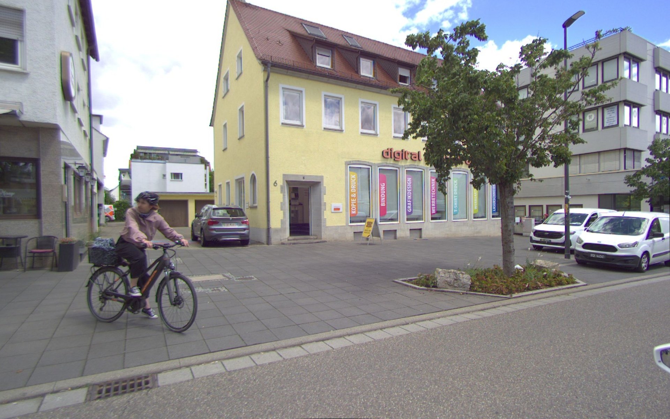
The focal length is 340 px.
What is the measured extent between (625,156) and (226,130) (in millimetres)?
30988

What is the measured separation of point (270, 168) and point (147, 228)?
33.2ft

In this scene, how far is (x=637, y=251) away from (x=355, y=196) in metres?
10.6

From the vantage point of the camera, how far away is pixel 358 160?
1682 cm

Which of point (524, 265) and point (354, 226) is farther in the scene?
point (354, 226)

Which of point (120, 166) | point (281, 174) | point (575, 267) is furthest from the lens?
point (120, 166)

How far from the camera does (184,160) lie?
4791 cm

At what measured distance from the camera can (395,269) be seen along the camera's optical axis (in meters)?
8.65

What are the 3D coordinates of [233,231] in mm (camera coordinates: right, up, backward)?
(-4102, -731, -13580)

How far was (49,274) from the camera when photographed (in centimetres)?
688

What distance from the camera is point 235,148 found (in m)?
18.3

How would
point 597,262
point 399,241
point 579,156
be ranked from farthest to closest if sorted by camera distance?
point 579,156, point 399,241, point 597,262

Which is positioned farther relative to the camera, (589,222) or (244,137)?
(244,137)

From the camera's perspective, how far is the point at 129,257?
13.9 feet

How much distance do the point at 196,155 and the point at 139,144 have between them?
7.54 metres

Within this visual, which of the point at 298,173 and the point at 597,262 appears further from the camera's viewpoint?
the point at 298,173

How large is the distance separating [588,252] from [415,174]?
958 centimetres

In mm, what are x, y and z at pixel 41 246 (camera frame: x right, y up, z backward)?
(-6594, -742, -7647)

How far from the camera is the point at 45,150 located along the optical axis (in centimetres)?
808

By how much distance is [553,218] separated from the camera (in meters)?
15.8

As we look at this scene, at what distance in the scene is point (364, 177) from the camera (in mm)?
17123

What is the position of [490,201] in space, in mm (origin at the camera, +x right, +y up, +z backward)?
(9817, 648, -22043)

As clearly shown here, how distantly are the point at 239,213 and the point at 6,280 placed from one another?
7.94 meters
